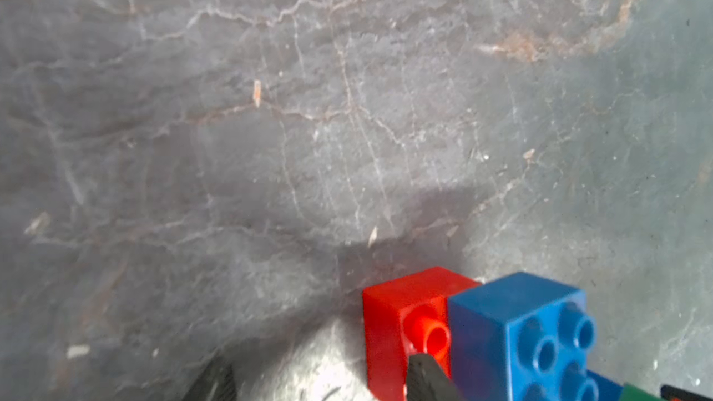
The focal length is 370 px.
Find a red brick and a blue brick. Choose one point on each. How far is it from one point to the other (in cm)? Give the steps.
Red brick: pixel (385, 335), depth ≈ 10.6 cm
Blue brick: pixel (524, 352), depth ≈ 9.2 cm
Offset in the image plane ≈ 3.1 cm
Depth offset = 10.6 - 9.2 = 1.4 cm
Distance = √(offset in the image plane² + depth offset²) = √(3.1² + 1.4²) = 3.4 cm
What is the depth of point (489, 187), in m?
0.138
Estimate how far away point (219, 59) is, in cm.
9.5
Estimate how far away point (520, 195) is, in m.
0.145
